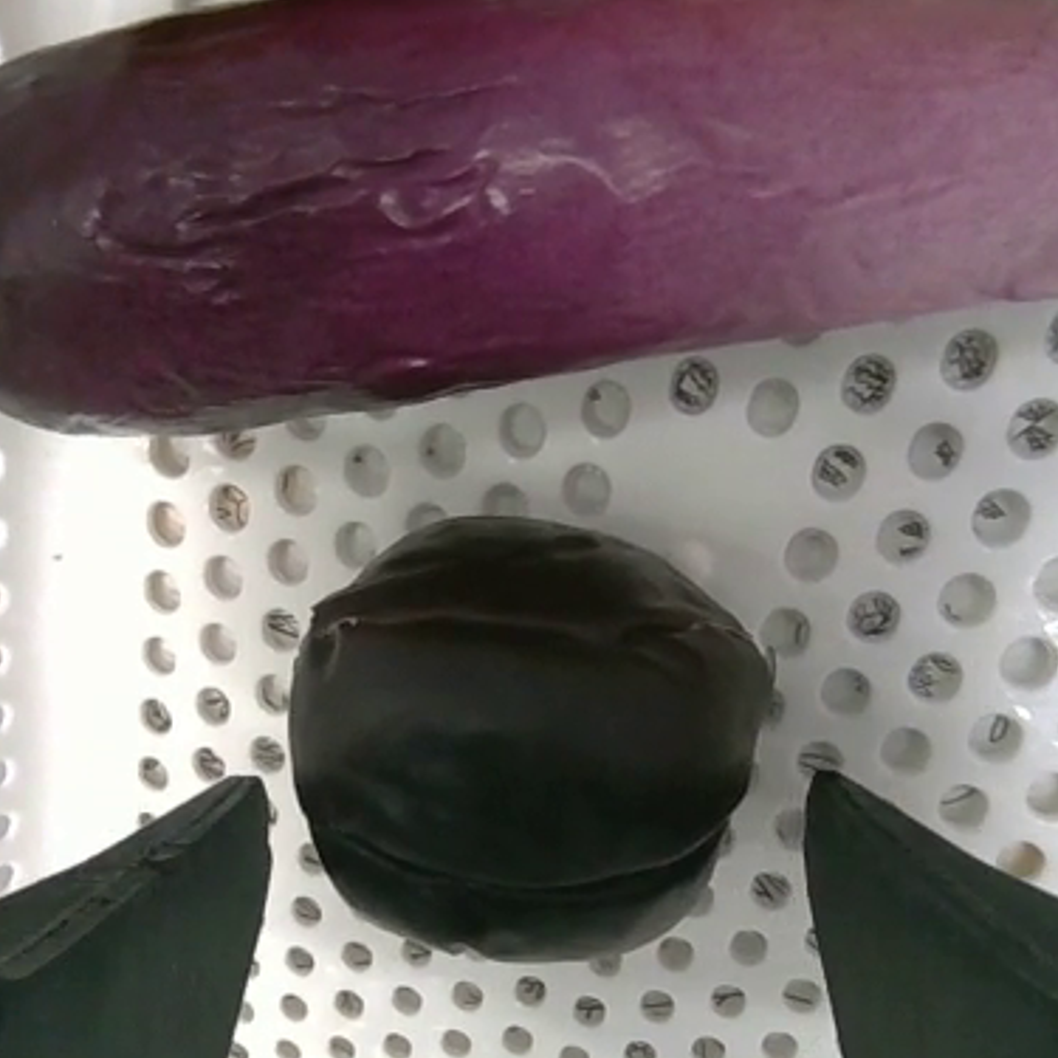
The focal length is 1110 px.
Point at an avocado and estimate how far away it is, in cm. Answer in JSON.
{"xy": [523, 720], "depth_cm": 11.4}
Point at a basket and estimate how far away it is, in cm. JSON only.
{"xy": [1053, 593], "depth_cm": 14.6}
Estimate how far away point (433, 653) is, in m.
0.117
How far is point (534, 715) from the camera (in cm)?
11.4
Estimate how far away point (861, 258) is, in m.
0.104
